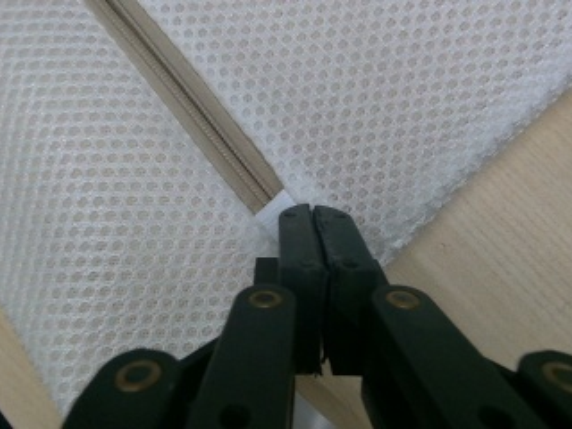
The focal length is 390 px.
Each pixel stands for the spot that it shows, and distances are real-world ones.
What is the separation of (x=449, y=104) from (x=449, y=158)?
1.5cm

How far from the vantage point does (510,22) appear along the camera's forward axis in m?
0.110

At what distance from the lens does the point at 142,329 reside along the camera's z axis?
9.5cm

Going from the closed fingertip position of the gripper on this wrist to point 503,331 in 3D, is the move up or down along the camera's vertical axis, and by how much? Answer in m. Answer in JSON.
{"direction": "down", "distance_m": 0.026}

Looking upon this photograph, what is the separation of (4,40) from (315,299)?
128mm

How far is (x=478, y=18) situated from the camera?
111 millimetres

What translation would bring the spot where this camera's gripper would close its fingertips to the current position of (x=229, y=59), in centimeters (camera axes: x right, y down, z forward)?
(-2.4, -5.3, 0.4)

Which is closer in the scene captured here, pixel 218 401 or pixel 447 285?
pixel 218 401

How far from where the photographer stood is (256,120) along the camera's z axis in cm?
11.4

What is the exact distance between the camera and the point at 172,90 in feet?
0.388

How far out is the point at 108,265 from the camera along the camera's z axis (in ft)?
0.316

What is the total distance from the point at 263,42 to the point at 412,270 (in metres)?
0.079

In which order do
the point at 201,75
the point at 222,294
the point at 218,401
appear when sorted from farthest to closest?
1. the point at 201,75
2. the point at 222,294
3. the point at 218,401

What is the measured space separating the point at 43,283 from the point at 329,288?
75 mm

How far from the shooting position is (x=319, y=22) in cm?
11.5

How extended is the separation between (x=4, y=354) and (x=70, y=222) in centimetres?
5.6

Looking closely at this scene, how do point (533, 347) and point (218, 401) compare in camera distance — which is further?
point (533, 347)

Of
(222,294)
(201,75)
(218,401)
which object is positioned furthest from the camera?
(201,75)

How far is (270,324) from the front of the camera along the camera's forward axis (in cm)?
6.1

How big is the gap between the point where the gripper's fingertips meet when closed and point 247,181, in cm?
2.4

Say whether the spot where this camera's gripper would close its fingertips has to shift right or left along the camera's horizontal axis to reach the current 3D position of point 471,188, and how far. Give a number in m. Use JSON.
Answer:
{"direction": "right", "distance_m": 0.045}

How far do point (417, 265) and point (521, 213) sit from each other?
0.032 m

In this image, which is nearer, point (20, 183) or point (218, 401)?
point (218, 401)

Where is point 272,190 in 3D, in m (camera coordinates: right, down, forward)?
(-0.004, -0.007, 0.106)

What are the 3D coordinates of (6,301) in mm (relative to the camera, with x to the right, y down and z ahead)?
(-87, 27, 118)

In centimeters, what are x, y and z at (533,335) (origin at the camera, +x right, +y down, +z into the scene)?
(6.7, 3.3, 10.6)

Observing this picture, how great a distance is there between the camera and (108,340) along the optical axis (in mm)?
95
